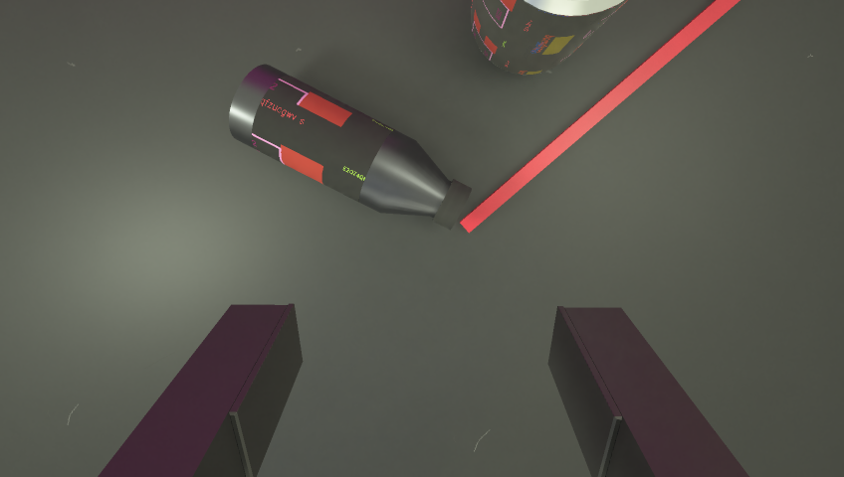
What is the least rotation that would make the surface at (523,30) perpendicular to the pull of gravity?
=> 90 degrees.
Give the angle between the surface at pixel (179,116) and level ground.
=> 0 degrees.
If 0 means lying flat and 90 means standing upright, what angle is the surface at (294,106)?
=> 24 degrees.
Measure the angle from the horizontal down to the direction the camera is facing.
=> 80 degrees.
